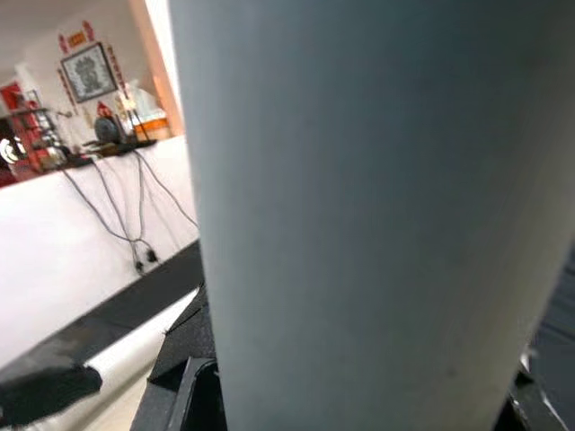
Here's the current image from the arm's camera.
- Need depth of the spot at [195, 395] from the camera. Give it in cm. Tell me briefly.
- Relative to the camera, the spot at [195, 395] sits at a depth of 6.3 centimeters.
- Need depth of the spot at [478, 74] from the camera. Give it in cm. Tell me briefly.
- Relative to the camera, the spot at [478, 74] sits at a depth of 3.6 centimeters.
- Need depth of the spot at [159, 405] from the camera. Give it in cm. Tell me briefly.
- Relative to the camera, the spot at [159, 405] sits at a depth of 6.2 centimeters.
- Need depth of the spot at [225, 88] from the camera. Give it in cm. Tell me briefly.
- Relative to the camera, the spot at [225, 88] sits at a depth of 4.1 centimeters.
